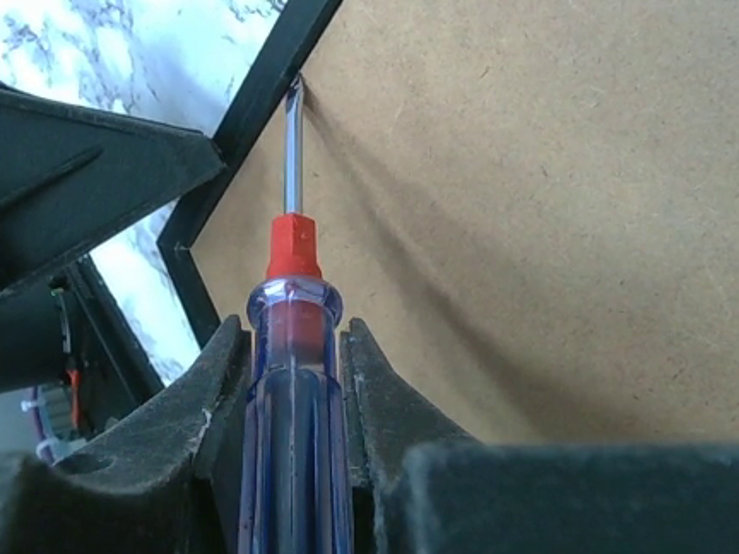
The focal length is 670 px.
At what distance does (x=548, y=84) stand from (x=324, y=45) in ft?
0.24

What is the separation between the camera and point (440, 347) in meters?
0.17

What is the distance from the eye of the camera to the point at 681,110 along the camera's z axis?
0.407 ft

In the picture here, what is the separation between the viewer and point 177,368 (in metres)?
0.30

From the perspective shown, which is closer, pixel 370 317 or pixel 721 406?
pixel 721 406

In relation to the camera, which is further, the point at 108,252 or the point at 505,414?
the point at 108,252

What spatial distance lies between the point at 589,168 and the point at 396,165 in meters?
0.05

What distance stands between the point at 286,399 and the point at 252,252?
119 millimetres

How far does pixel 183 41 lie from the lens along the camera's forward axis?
0.27 m

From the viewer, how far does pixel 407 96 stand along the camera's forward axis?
0.17 metres

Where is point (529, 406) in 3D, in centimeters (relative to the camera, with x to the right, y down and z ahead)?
(3.6, 2.9, 15.6)

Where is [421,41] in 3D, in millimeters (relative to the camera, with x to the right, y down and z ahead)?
(13, -58, 165)

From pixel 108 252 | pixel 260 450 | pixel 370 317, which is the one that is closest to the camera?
pixel 260 450

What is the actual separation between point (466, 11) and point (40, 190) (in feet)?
0.43

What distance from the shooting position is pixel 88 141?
0.632ft

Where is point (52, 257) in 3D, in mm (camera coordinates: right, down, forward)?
(-95, -6, 195)

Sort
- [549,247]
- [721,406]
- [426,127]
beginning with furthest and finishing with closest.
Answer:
[426,127], [549,247], [721,406]

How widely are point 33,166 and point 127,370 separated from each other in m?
0.17

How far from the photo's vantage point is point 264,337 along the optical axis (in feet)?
0.42

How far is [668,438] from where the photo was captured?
134 millimetres

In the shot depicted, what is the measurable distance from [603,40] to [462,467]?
120 mm

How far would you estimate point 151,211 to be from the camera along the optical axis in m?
0.20
